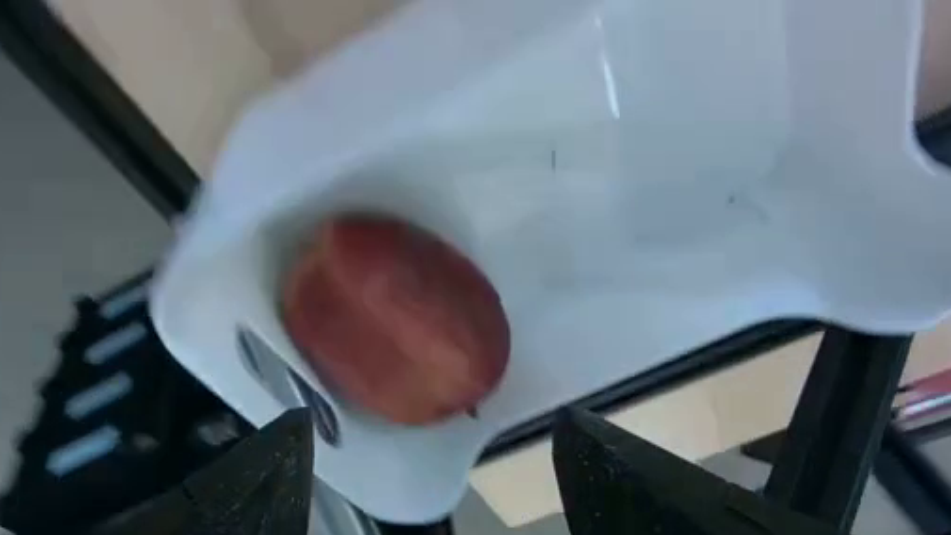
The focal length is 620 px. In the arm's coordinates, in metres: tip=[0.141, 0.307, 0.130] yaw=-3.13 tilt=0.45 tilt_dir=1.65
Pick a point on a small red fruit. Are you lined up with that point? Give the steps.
Small red fruit: pixel (394, 315)
Spot straight below the gripper: (426, 100)
Error right in the picture ≈ -0.012 m
Error up in the picture ≈ -0.054 m
Picture right, in the arm's axes = (cos(yaw), sin(yaw)) = (cos(-3.13), sin(-3.13)) = (-1.000, -0.012)
Picture up, in the arm's axes = (-sin(yaw), cos(yaw)) = (0.012, -1.000)
Move = error right × picture right + error up × picture up = -0.012 × (-1.000, -0.012) + (-0.054) × (0.012, -1.000) = (0.011, 0.054) m
Goal = tip + move = (0.141, 0.307) + (0.011, 0.054) = (0.152, 0.361) m
Length of the move = √(0.011² + 0.054²) = 0.055 m
Lined up (within 0.02 m)? 0.055 ≥ 0.02, so no
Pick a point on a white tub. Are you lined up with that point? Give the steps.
White tub: pixel (678, 170)
Spot straight below the gripper: (426, 100)
Error right in the picture ≈ 0.095 m
Error up in the picture ≈ -0.030 m
Picture right, in the arm's axes = (cos(yaw), sin(yaw)) = (cos(-3.13), sin(-3.13)) = (-1.000, -0.012)
Picture up, in the arm's axes = (-sin(yaw), cos(yaw)) = (0.012, -1.000)
Move = error right × picture right + error up × picture up = 0.095 × (-1.000, -0.012) + (-0.030) × (0.012, -1.000) = (-0.095, 0.029) m
Goal = tip + move = (0.141, 0.307) + (-0.095, 0.029) = (0.046, 0.336) m
Length of the move = √((-0.095)² + 0.029²) = 0.099 m
Lined up (within 0.02 m)? 0.099 ≥ 0.02, so no
